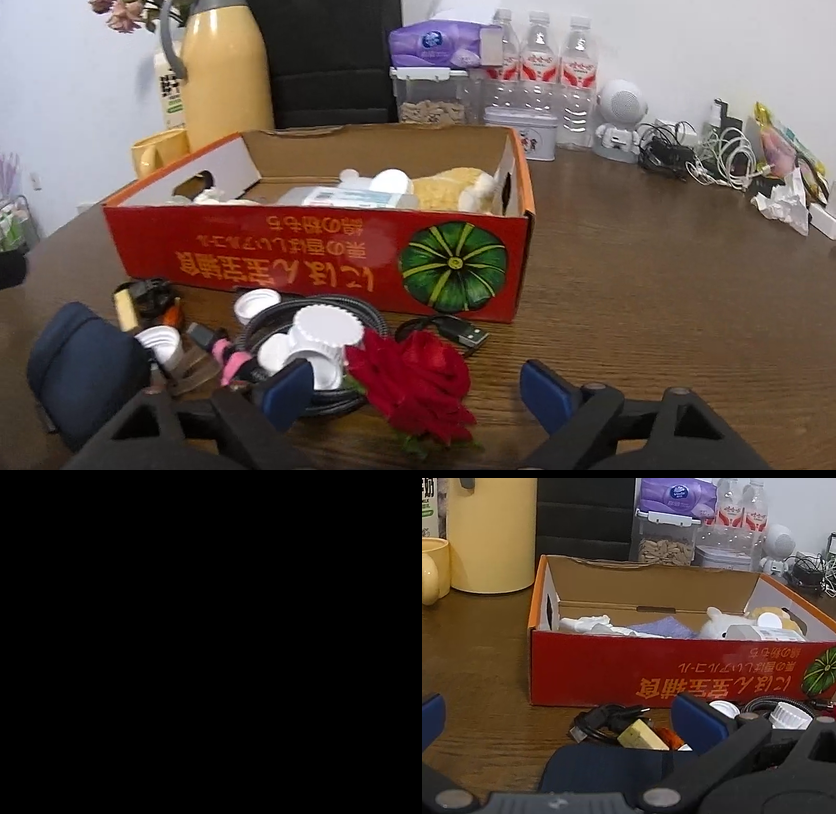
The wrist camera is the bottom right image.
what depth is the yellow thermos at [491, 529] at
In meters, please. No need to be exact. Its depth is about 0.44 m.
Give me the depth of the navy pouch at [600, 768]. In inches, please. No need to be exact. Maybe 8 in.
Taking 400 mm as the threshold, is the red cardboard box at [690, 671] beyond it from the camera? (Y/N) N
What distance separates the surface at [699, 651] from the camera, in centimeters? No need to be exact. The depth is 28 cm.
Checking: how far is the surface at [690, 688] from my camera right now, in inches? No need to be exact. The camera is 12 in from the surface at [690, 688].
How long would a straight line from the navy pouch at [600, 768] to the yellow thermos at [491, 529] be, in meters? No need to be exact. It comes to 0.38 m.
